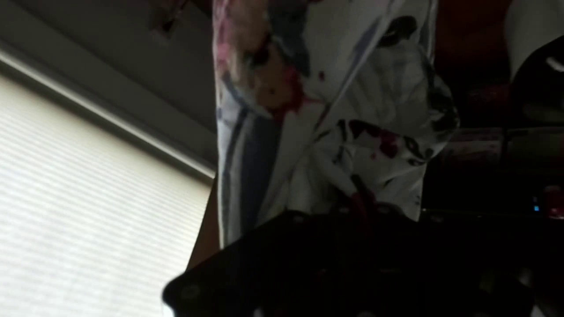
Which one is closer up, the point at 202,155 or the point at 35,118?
The point at 35,118.
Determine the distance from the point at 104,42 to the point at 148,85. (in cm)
About 19.7 centimeters.
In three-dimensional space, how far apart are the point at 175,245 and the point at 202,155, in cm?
About 36.2 centimeters.
